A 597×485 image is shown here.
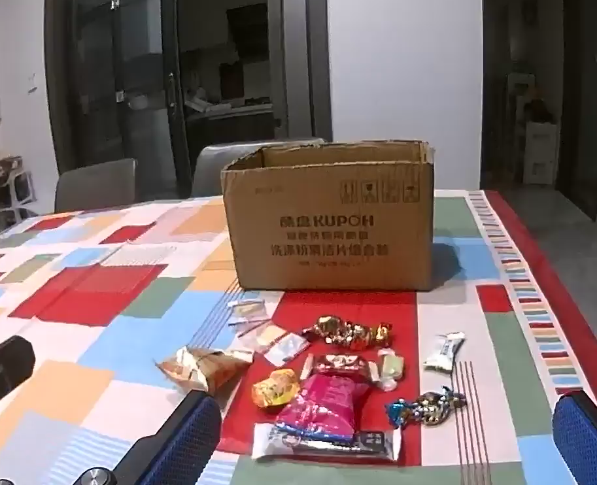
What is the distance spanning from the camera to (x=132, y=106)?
6.175 feet

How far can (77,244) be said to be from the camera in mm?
795

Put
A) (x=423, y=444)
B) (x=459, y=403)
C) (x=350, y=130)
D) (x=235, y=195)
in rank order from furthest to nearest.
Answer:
(x=350, y=130)
(x=235, y=195)
(x=459, y=403)
(x=423, y=444)

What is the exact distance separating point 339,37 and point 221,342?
4.540ft

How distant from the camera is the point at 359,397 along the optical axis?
0.309 meters

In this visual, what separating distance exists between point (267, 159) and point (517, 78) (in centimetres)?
369.7

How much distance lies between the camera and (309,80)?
5.306 feet

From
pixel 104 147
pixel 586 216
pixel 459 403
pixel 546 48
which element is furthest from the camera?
pixel 546 48

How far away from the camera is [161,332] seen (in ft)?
1.449

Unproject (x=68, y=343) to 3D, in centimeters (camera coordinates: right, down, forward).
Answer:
(-29.9, 11.7, 44.1)

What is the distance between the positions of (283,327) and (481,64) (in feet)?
4.561

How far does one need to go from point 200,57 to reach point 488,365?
4.263 meters

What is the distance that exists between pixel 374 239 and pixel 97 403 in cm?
33.7

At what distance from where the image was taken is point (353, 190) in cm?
41.4

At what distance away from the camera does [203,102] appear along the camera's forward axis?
12.725 feet

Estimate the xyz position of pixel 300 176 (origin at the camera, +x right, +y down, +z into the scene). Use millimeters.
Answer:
(1, -70, 423)

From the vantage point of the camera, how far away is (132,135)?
195.0cm

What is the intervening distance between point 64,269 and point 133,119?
147.5cm

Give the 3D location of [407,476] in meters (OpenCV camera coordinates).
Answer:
(0.067, 0.157, 0.230)

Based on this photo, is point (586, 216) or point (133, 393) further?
point (586, 216)

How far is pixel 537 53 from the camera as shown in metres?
3.008

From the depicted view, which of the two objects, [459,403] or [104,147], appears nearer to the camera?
[459,403]
